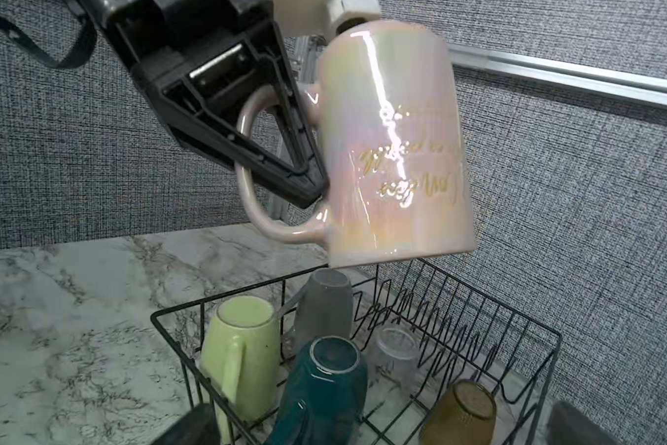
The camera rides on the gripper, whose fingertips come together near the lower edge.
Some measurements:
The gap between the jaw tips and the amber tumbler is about 29 cm.
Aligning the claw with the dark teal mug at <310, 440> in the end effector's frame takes 7 cm left and 20 cm down.
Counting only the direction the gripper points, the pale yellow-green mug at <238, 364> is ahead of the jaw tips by 17 cm.
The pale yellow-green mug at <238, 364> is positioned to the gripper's left.
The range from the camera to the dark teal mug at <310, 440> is 30 cm.
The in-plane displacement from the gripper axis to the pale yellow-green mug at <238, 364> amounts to 14 cm left and 15 cm down.
